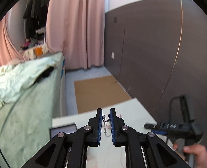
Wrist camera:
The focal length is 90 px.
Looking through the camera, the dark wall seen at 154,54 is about 611mm away.
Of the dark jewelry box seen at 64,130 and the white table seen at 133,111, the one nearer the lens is the dark jewelry box.
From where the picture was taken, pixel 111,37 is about 1240mm away.
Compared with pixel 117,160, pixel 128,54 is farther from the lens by 763mm.
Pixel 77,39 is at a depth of 1291mm.
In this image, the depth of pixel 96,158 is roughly 202mm.
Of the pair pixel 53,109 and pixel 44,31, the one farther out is pixel 44,31.
